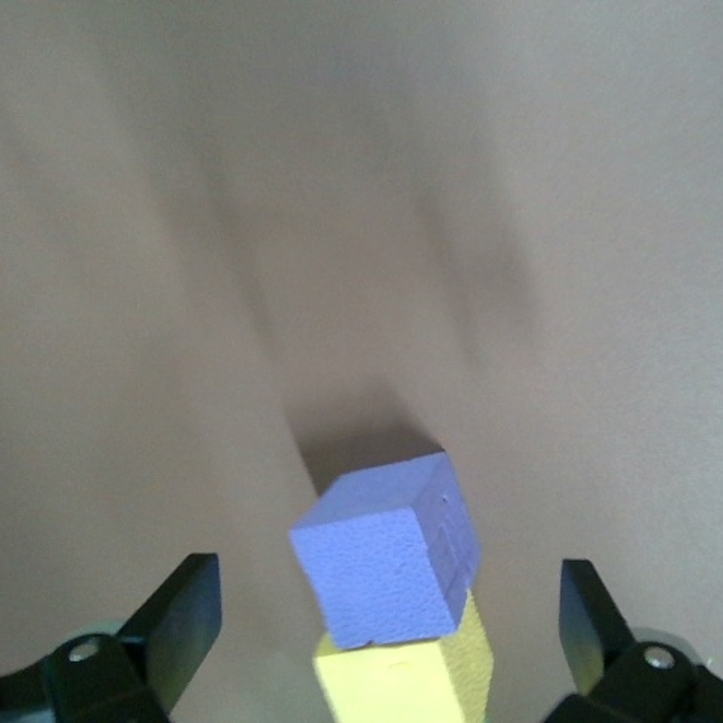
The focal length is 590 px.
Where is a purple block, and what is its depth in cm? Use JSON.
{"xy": [387, 550], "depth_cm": 23.0}
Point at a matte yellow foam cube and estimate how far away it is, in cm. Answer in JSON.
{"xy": [425, 681], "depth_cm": 24.3}
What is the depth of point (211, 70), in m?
0.263
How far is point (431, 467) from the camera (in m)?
0.267
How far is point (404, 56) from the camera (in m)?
0.244
